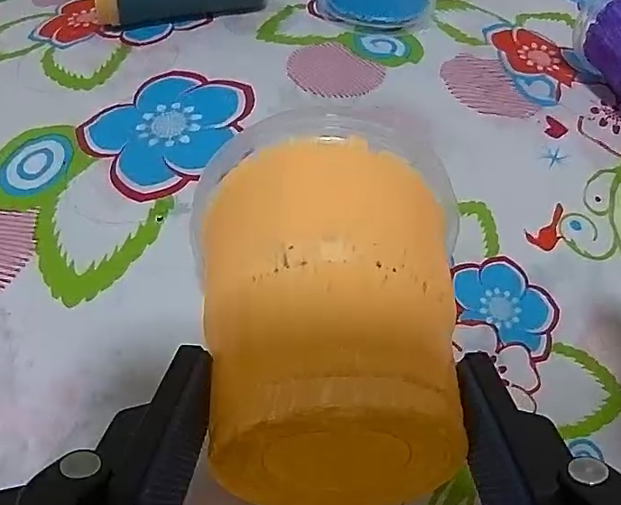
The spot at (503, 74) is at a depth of 29.7 centimetres.
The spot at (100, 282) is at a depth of 19.5 centimetres.
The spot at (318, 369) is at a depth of 10.0 centimetres.
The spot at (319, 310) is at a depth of 10.7 centimetres.
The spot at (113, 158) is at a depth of 23.9 centimetres.
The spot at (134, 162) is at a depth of 23.8 centimetres.
